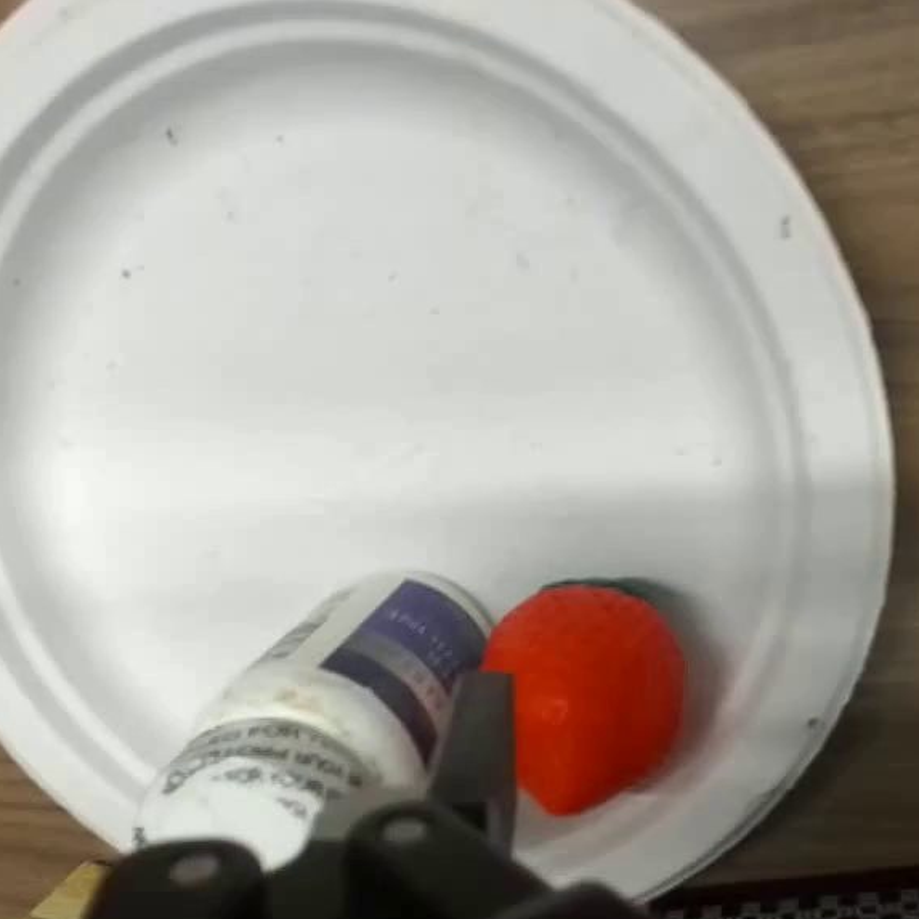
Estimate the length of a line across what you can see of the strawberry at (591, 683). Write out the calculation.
Actual size ≈ 4.1 cm
Edges: (564, 586), (623, 793)
Size in the image = sqrt((623 - 564)^2 + (793 - 586)^2) = 215 px
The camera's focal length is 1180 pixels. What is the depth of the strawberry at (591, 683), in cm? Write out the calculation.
Distance from the camera = focal length * actual size / size in the image = 1180 * 4.1 / 215 = 22.5 cm
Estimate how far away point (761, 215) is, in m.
0.207
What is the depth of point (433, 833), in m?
0.115
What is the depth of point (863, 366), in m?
0.213
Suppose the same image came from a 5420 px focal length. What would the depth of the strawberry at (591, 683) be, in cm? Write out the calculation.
Distance from the camera = focal length * actual size / size in the image = 5420 * 4.1 / 215 = 103.4 cm
